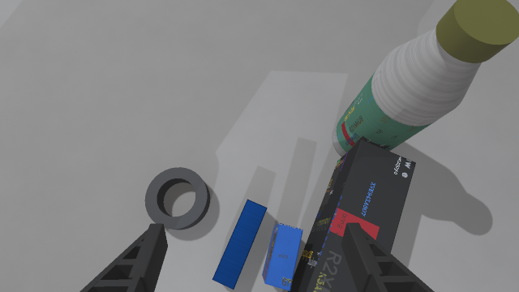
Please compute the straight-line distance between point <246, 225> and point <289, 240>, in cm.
~4 centimeters

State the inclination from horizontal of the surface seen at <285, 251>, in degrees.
~0°

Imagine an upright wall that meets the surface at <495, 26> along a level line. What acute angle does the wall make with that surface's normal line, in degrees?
~0°

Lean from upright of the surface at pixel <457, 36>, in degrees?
~0°

